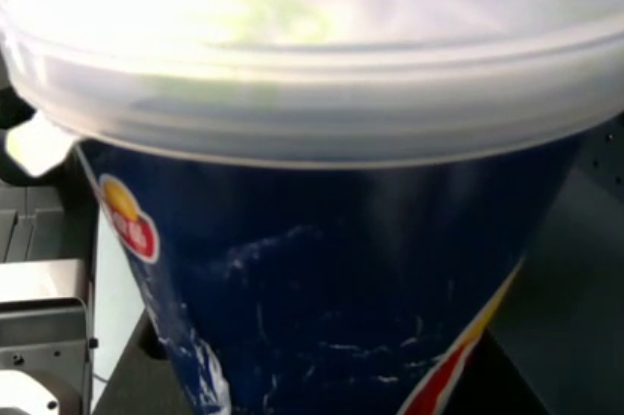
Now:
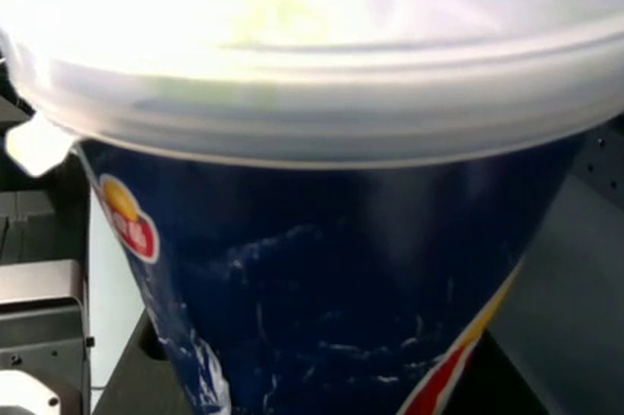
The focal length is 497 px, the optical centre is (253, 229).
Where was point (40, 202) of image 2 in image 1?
[49, 199]
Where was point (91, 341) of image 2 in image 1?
[94, 343]
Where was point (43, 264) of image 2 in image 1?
[48, 263]
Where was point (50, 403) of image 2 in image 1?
[49, 406]
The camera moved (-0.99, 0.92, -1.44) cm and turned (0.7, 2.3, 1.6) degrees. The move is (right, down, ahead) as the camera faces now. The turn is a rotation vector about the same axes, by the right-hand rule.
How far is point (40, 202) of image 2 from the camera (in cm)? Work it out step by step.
Match in image 1: (49, 199)
Lens distortion: small
Without the rotation = (49, 199) rotated by (-0.7, -2.3, -1.6) degrees = (25, 211)
Shift in x = 25 - 40 = -15 px
Pixels from centre = 25 - 253 = -228 px
Depth = (focal length * move right - pixels from centre * move ahead) / shift = (497 * (-0.99) - (-228) * (-1.44)) / (-15) = (-492.03 - 328.32) / (-15) = -820.35 / (-15) = 54.7 cm
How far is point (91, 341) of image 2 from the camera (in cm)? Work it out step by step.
Match in image 1: (94, 343)
Lens distortion: small
Without the rotation = (94, 343) rotated by (-0.7, -2.3, -1.6) degrees = (75, 356)
Shift in x = 75 - 91 = -16 px
Pixels from centre = 75 - 253 = -178 px
Depth = (focal length * move right - pixels from centre * move ahead) / shift = (497 * (-0.99) - (-178) * (-1.44)) / (-16) = (-492.03 - 256.32) / (-16) = -748.35 / (-16) = 46.8 cm
